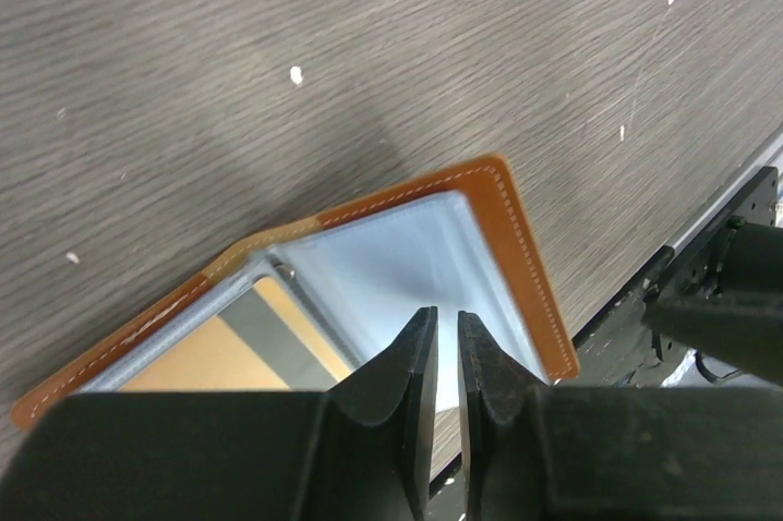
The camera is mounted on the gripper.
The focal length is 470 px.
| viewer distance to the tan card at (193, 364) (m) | 0.14 |
